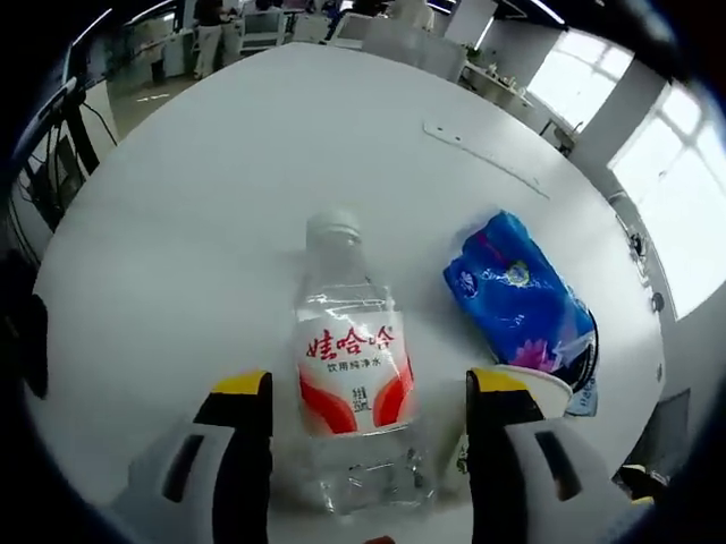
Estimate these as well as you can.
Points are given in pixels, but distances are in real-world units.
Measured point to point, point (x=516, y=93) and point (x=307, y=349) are 358 cm apart.
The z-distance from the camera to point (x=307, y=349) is 9 cm.
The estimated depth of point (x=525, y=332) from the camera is 14 cm.
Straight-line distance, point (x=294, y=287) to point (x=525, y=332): 17 cm.
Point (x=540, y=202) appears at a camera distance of 33 cm.
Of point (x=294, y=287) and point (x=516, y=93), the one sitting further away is point (x=516, y=93).
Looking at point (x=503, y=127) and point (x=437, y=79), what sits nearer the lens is point (x=503, y=127).
